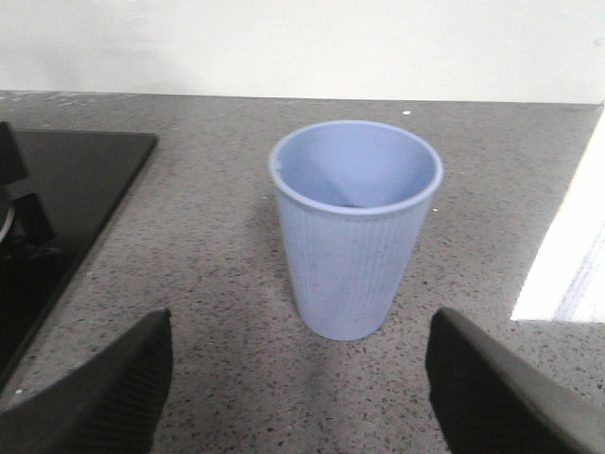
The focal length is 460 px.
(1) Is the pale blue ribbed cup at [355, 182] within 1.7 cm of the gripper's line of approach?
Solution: no
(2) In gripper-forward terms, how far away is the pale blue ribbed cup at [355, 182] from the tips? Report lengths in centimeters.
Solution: 15.8 cm
